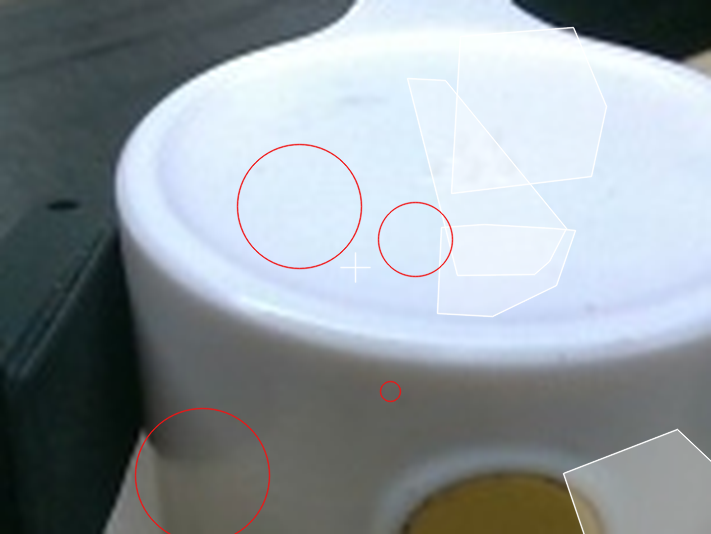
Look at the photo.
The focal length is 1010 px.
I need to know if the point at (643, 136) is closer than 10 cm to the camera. yep
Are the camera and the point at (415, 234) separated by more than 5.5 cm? yep
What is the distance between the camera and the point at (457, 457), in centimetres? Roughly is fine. 7 cm
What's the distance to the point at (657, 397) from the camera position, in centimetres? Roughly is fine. 7 cm
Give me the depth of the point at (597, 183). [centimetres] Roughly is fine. 8 cm
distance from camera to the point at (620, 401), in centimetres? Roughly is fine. 7 cm
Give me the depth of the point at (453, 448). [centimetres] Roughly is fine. 7 cm
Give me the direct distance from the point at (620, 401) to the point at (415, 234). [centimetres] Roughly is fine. 2 cm
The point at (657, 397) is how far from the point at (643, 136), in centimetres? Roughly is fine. 3 cm
